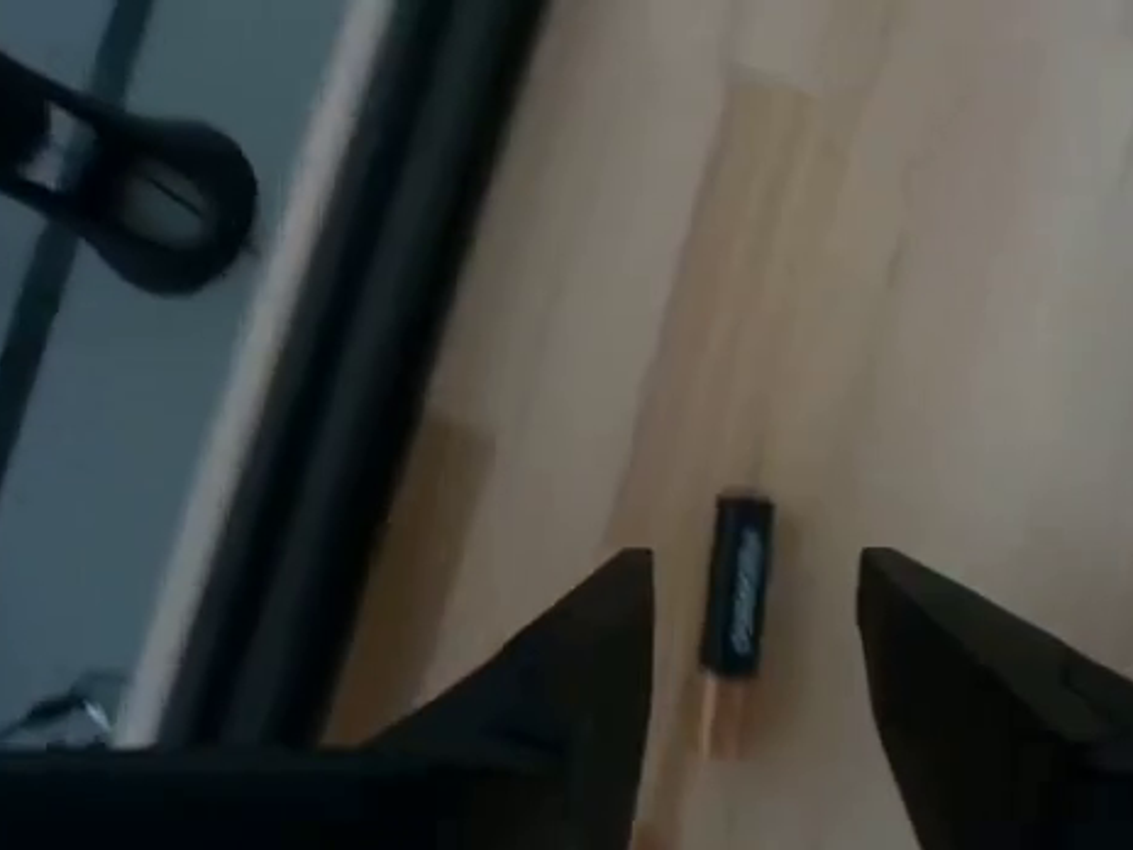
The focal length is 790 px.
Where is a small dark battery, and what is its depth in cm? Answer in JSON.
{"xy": [745, 511], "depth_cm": 12.6}
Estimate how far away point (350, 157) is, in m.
0.129
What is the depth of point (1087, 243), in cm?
12.6
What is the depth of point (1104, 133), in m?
0.127
